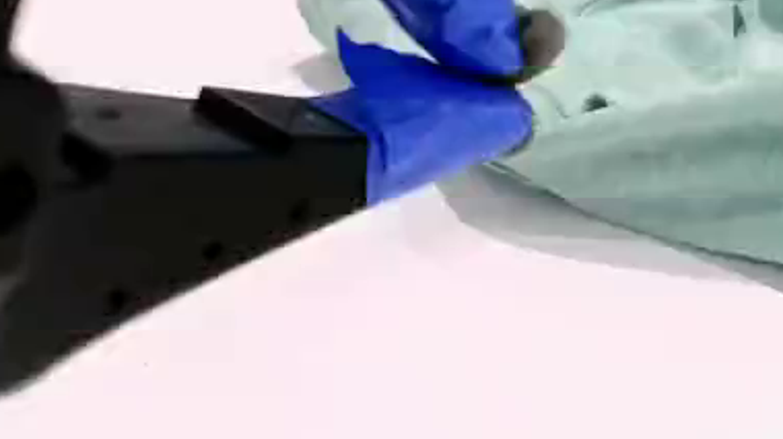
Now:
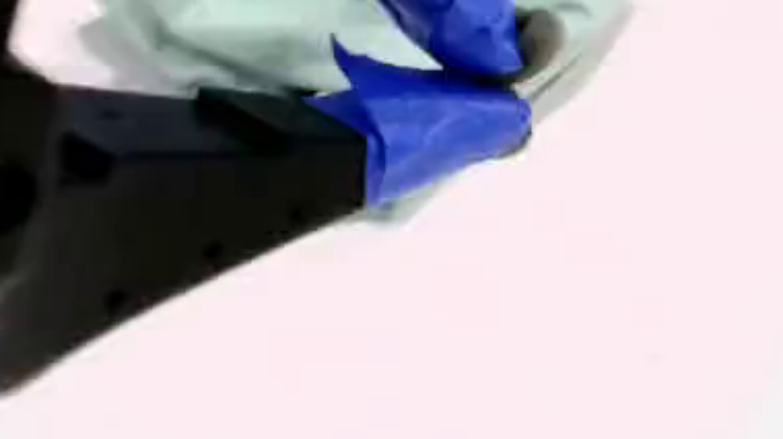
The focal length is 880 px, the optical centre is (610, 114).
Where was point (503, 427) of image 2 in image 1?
out of view
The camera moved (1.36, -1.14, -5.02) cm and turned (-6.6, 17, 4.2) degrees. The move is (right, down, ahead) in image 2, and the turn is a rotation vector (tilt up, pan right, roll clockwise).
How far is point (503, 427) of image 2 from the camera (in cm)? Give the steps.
Match in image 1: out of view, so can't triangulate
Depth: about 17.7 cm
